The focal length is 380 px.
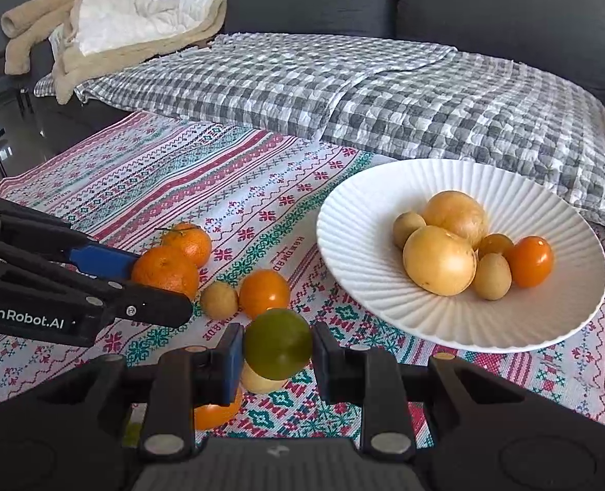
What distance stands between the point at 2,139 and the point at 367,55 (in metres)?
2.475

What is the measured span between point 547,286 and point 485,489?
0.227 meters

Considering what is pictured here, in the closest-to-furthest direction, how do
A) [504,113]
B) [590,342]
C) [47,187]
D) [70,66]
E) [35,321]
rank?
[35,321] → [590,342] → [504,113] → [47,187] → [70,66]

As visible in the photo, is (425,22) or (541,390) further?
(425,22)

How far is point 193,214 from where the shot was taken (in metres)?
0.342

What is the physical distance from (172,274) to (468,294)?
187 mm

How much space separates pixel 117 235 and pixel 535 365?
0.347 meters

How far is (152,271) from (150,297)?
23 millimetres

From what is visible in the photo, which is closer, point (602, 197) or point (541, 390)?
point (541, 390)

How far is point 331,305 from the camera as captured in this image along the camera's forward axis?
253 mm

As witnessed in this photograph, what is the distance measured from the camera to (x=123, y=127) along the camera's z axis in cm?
59.6

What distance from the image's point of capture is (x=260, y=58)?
59.7cm

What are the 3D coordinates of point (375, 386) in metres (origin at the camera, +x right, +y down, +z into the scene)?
(0.016, 0.031, 0.079)

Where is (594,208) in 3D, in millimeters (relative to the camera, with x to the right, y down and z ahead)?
(258, -32, 264)

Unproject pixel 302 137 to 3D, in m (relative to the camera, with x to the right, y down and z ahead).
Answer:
(0.001, -0.132, 0.460)

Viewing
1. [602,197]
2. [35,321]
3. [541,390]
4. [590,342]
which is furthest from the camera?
[602,197]

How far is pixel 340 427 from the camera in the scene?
0.184 metres

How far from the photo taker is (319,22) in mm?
909

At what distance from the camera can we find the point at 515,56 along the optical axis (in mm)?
645

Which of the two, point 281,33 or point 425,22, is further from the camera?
point 281,33

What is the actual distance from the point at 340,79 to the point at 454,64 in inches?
13.05

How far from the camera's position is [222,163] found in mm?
435

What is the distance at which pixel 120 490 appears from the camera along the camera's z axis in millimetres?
42
